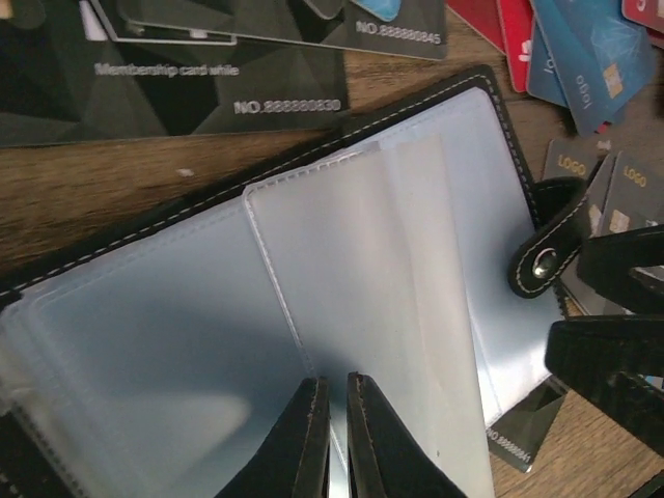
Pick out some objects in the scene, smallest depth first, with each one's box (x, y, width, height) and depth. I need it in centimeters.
- black card holder: [0, 66, 589, 432]; 7.6 cm
- red card: [497, 0, 36, 92]; 12.9 cm
- blue card: [531, 0, 125, 136]; 14.5 cm

